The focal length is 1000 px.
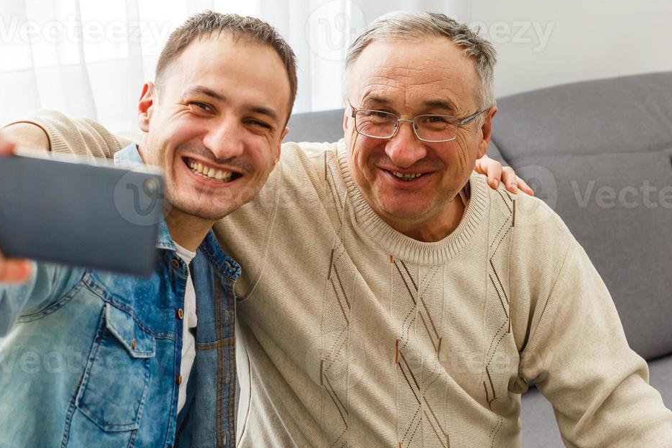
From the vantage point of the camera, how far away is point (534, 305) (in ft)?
5.17

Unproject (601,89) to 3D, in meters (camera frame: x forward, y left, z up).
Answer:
(2.58, -0.69, 0.35)

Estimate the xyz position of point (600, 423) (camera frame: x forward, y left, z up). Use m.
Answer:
(1.51, -0.40, -0.30)

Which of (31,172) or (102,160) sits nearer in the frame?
(31,172)

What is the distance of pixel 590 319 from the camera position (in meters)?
1.55

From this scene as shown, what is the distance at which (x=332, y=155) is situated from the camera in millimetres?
1593

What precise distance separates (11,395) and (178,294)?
245 mm

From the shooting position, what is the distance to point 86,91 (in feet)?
6.75

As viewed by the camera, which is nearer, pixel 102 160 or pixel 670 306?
pixel 102 160

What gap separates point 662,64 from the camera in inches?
120

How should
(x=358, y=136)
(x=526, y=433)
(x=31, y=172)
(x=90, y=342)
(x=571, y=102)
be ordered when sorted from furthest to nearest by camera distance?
(x=571, y=102) > (x=526, y=433) > (x=358, y=136) > (x=90, y=342) > (x=31, y=172)

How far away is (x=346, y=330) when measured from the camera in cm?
150

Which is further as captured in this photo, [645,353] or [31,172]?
[645,353]

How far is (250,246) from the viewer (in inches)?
57.4

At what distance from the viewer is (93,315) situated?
1197 mm

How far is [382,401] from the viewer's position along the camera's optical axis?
4.91ft

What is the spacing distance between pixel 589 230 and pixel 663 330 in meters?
0.30

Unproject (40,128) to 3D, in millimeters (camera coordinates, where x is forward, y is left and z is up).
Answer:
(1314, 382, 123)

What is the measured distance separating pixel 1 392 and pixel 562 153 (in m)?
1.54

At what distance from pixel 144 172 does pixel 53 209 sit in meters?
0.08

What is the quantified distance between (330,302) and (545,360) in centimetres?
36

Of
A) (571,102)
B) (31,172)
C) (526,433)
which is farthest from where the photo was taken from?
(571,102)

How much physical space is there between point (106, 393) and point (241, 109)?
39 centimetres
